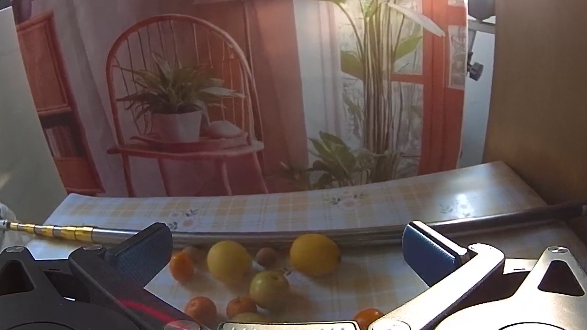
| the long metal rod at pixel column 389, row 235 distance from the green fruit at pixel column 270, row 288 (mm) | 182 |
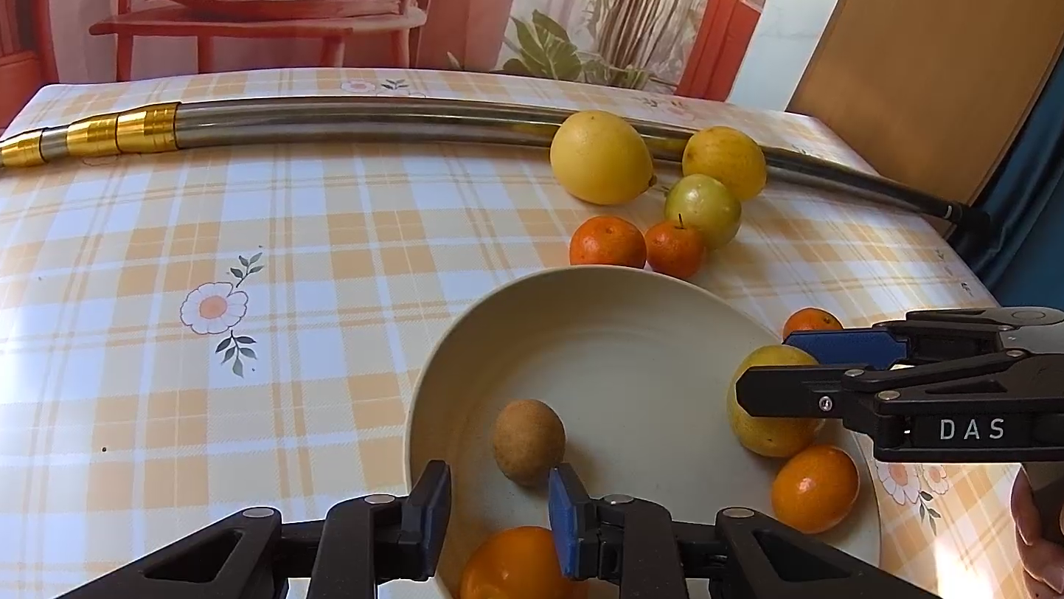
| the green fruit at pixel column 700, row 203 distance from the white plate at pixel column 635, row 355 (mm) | 115 |
